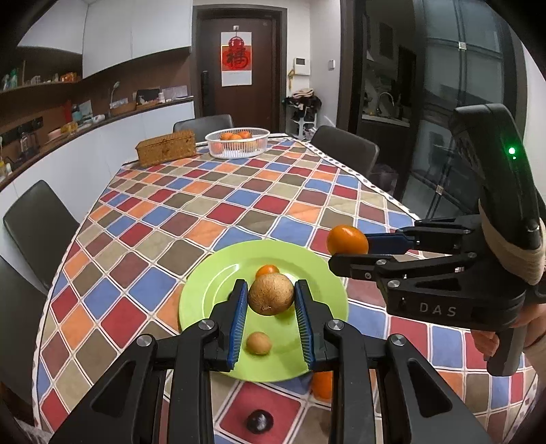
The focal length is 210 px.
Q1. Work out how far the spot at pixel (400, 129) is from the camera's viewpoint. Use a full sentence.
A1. Seen from the camera, the spot at pixel (400, 129) lies at a depth of 6.3 feet.

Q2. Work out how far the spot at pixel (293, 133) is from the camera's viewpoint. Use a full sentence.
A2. Seen from the camera, the spot at pixel (293, 133) lies at a depth of 6.8 feet.

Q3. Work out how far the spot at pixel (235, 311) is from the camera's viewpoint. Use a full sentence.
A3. Seen from the camera, the spot at pixel (235, 311) lies at a depth of 0.3 feet.

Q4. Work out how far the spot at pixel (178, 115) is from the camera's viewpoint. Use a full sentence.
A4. Seen from the camera, the spot at pixel (178, 115) lies at a depth of 4.8 feet.

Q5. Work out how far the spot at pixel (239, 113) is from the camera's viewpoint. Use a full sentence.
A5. Seen from the camera, the spot at pixel (239, 113) lies at a depth of 6.7 feet.

